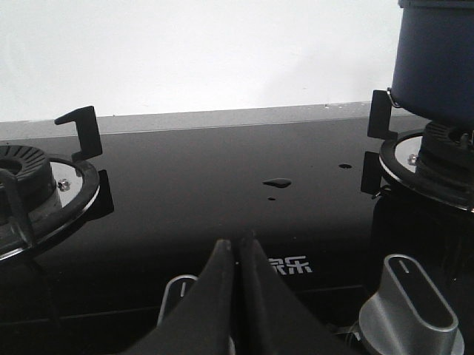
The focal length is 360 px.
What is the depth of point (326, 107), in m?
0.547
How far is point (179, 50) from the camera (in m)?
0.510
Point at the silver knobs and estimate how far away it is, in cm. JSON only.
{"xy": [407, 307], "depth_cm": 14.6}
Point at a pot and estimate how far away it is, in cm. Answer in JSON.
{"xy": [436, 60], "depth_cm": 26.5}
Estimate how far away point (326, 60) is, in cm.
54.3
